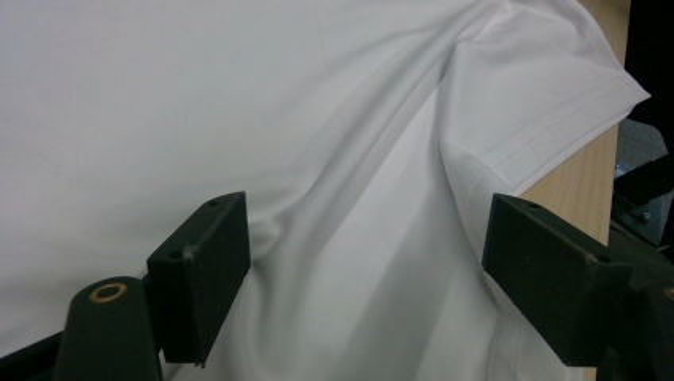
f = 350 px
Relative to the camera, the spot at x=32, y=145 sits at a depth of 10 centimetres.
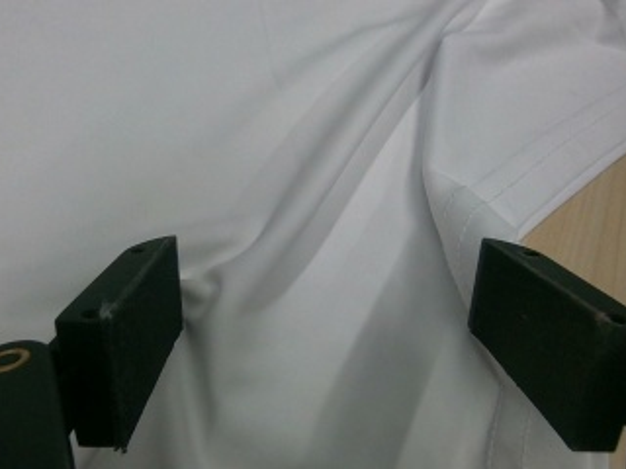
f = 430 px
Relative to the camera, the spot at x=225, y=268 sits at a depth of 11 centimetres.
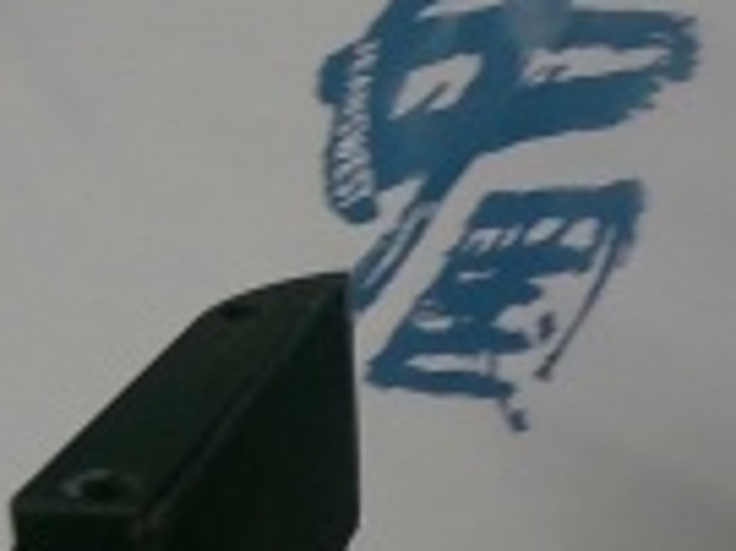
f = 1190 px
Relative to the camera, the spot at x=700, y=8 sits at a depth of 16 centimetres.
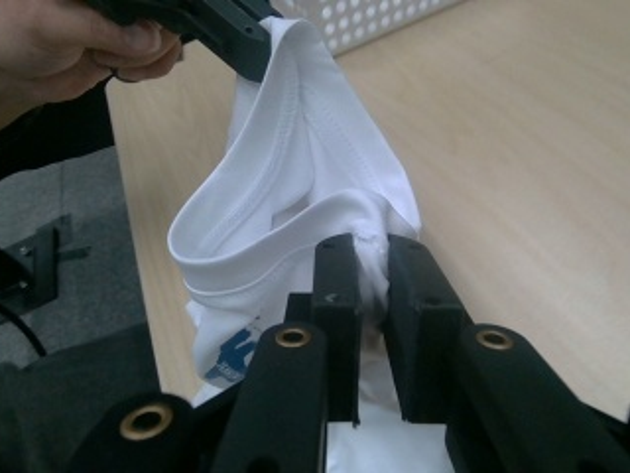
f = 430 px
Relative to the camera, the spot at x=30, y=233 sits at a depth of 143 centimetres.
